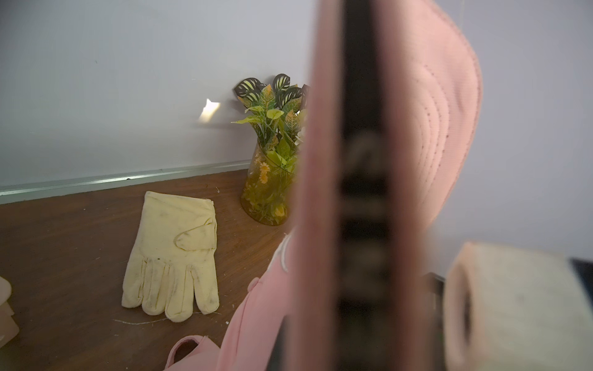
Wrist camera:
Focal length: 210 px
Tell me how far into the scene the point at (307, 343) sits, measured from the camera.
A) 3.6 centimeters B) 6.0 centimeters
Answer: B)
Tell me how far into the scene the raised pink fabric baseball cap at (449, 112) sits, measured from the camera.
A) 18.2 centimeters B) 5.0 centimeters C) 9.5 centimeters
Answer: C)
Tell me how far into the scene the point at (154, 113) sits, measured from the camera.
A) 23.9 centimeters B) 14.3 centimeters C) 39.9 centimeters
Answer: C)
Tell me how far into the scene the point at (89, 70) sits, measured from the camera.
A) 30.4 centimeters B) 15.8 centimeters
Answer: A)
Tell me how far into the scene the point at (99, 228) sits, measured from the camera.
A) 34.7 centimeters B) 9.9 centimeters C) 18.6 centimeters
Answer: A)
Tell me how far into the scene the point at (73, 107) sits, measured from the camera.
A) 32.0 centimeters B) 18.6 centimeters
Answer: A)
